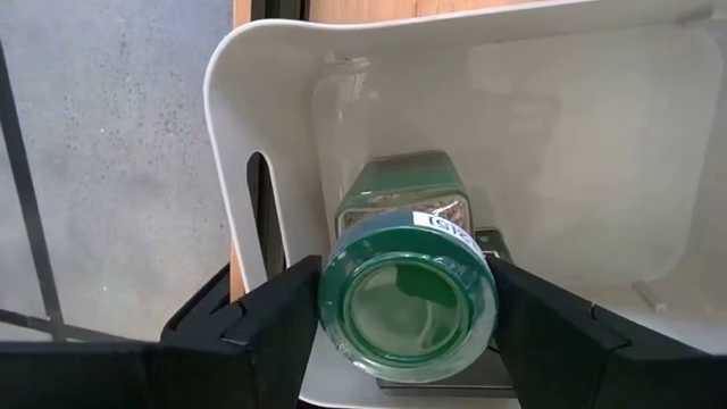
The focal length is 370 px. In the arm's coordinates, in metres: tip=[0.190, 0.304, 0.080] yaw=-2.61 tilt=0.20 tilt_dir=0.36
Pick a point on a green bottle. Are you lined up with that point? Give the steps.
Green bottle: pixel (409, 297)
Where the gripper would land: (400, 272)
Error right in the picture ≈ 0.004 m
Error up in the picture ≈ 0.005 m (as if seen from straight overhead; perspective puts the point's pixel below the landing spot)
Picture right, in the arm's axes = (cos(yaw), sin(yaw)) = (cos(-2.61), sin(-2.61)) = (-0.862, -0.507)
Picture up, in the arm's axes = (-sin(yaw), cos(yaw)) = (0.507, -0.862)
Move = error right * picture right + error up * picture up = 0.004 * (-0.862, -0.507) + 0.005 * (0.507, -0.862) = (-0.001, -0.006) m
New position = tip + move = (0.190, 0.304) + (-0.001, -0.006) = (0.189, 0.298) m
Distance to move = sqrt((-0.001)^2 + (-0.006)^2) = 0.006 m
Lined up (within 0.02 m)? 0.006 < 0.02, so yes
